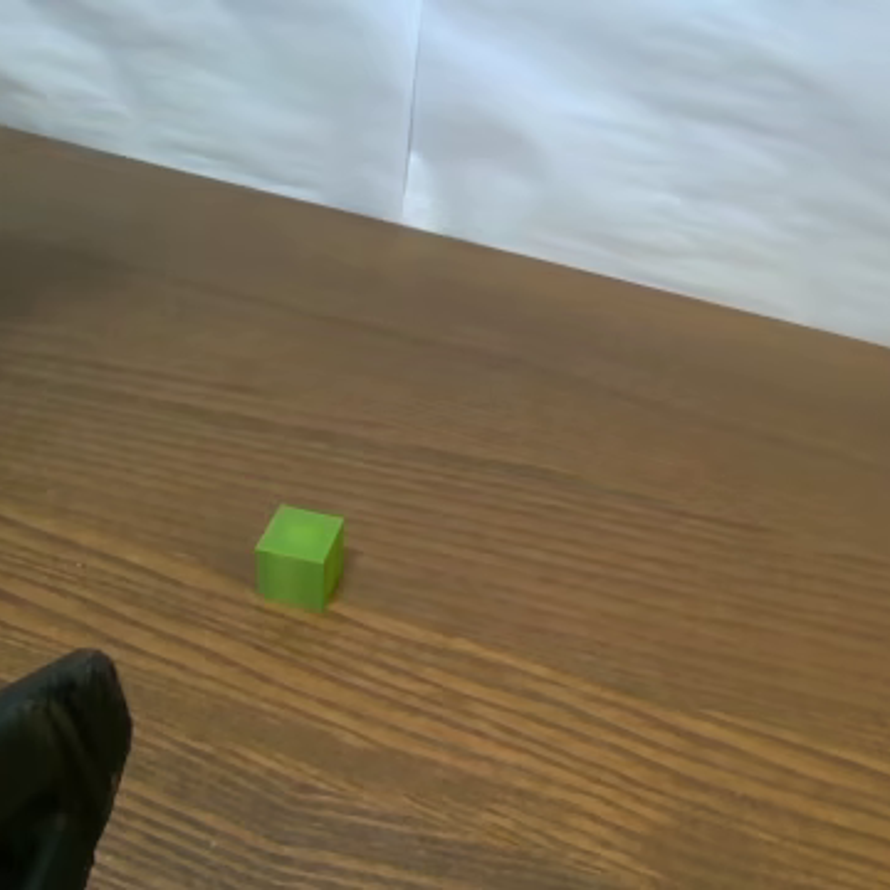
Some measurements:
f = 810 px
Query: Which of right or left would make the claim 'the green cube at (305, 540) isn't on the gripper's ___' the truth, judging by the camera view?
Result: right
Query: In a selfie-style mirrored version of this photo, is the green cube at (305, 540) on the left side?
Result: no
